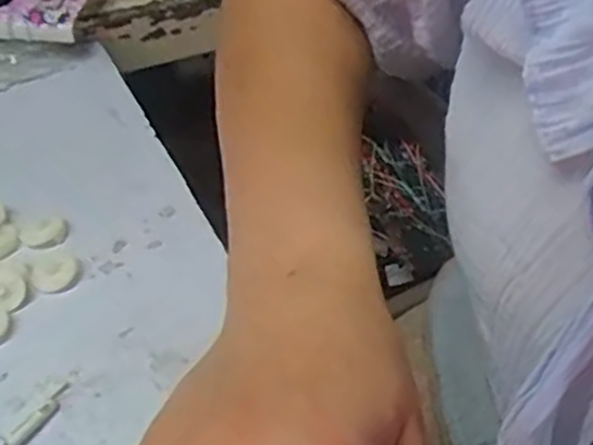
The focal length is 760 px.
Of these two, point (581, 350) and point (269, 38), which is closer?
point (581, 350)

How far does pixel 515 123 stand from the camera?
0.255 m

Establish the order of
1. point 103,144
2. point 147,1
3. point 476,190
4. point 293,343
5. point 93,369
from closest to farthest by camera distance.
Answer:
point 293,343
point 476,190
point 93,369
point 103,144
point 147,1

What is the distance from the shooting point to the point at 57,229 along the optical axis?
41.2 cm

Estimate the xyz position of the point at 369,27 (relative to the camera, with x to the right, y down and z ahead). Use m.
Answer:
(0.035, -0.092, 0.366)

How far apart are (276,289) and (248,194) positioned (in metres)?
0.067

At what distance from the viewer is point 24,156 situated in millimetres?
462

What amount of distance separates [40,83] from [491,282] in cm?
35.7

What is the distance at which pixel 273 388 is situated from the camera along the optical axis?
0.744 ft

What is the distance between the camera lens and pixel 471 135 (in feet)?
0.917

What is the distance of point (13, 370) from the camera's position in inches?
13.95

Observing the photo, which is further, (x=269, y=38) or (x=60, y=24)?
(x=60, y=24)

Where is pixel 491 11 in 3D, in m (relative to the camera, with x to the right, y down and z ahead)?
(0.064, -0.069, 0.252)

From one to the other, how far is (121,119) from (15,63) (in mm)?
87

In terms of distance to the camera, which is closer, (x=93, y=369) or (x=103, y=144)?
(x=93, y=369)

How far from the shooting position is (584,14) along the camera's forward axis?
0.724ft

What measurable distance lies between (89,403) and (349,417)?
0.556ft

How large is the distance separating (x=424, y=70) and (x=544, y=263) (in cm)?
16.7

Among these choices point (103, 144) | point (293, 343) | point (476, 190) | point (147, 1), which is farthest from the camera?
point (147, 1)

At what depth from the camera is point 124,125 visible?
482 millimetres

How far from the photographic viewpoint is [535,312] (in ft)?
0.835

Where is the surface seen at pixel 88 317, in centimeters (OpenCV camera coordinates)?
(-10.1, 4.7, 37.5)

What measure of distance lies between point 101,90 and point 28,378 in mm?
224
